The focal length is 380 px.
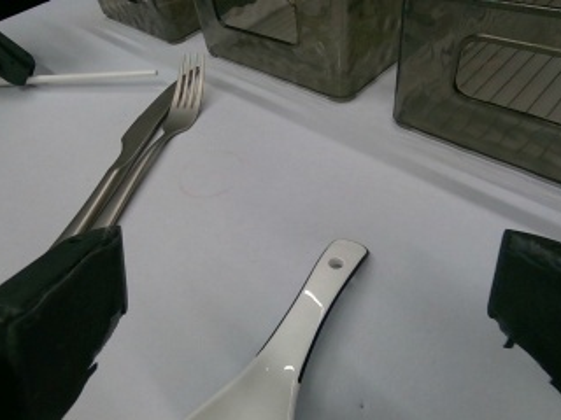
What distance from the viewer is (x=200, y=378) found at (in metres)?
0.149

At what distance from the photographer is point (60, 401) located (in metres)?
0.063

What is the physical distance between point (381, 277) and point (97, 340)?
0.400 feet

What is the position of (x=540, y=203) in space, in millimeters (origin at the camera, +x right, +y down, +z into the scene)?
(120, -3, 179)

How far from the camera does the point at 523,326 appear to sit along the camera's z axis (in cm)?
8.0

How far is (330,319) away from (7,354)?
0.403ft

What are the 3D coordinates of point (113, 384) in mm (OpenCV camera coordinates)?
(-68, 71, 151)

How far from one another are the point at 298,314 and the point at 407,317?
0.044 m

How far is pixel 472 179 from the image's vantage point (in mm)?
194

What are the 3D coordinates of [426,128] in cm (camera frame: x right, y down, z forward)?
(8.1, -4.5, 21.4)

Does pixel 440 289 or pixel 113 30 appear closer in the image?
pixel 440 289

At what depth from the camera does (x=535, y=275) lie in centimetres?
7.6

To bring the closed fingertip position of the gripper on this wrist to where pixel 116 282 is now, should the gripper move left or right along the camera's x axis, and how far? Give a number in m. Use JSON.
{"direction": "left", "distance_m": 0.041}

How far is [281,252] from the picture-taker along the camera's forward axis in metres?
0.181

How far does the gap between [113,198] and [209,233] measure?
0.069 m

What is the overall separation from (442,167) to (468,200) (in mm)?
25

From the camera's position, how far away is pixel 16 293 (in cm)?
5.9

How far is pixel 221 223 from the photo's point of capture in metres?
0.199

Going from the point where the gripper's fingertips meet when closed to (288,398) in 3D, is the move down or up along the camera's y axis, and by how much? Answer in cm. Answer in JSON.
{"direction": "down", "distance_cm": 5.6}

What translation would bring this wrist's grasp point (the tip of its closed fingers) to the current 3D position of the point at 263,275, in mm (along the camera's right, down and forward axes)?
(-13, 22, 62)

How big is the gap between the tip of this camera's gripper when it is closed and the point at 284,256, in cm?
6.9

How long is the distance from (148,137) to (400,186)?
0.539ft

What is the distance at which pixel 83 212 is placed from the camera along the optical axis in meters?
0.213

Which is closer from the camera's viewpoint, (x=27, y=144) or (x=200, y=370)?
(x=200, y=370)

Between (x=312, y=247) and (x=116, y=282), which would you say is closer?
(x=116, y=282)

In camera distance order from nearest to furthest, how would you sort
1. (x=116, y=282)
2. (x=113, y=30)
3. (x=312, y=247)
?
(x=116, y=282), (x=312, y=247), (x=113, y=30)

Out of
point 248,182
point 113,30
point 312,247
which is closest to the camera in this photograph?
point 312,247
